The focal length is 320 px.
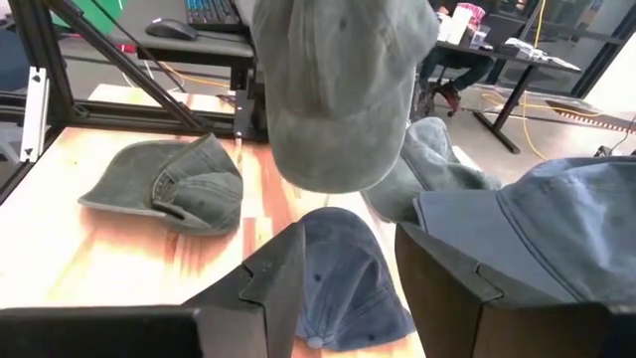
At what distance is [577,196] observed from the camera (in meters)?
0.260

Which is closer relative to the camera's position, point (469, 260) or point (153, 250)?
point (469, 260)

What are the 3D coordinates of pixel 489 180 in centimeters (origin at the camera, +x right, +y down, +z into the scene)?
(20.7, 0.2, 40.1)

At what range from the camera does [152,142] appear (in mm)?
533

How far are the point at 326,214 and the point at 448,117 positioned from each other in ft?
9.746

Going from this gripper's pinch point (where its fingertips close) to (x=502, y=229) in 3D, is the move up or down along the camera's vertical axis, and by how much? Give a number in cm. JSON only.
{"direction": "down", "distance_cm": 2.4}

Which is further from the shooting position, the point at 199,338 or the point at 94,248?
the point at 94,248

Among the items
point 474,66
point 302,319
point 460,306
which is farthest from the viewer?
point 474,66

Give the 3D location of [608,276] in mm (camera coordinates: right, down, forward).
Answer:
(202, 70, 227)

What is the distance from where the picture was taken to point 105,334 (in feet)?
0.115

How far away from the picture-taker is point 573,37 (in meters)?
3.905

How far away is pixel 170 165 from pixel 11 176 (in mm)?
221

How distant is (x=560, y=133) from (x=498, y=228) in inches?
152.44

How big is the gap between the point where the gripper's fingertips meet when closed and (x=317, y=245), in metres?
0.330

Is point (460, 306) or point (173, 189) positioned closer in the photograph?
point (460, 306)

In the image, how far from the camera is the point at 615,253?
0.237 meters

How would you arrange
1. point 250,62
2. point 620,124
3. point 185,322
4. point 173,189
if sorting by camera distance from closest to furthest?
point 185,322
point 173,189
point 250,62
point 620,124

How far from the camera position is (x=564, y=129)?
3.460 m

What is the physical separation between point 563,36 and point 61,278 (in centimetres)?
510.7

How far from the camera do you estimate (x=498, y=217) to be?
28.3cm

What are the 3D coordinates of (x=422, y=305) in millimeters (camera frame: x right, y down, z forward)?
(26, 33, 83)

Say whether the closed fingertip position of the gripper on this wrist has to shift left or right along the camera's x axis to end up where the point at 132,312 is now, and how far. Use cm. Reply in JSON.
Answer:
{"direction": "left", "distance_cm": 3.1}

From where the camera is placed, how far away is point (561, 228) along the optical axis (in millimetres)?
250

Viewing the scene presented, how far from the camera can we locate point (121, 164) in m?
0.508

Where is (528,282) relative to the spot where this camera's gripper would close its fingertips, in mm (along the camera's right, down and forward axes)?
(146, 62, 136)

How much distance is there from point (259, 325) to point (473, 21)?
2622 millimetres

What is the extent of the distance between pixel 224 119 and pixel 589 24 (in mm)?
4924
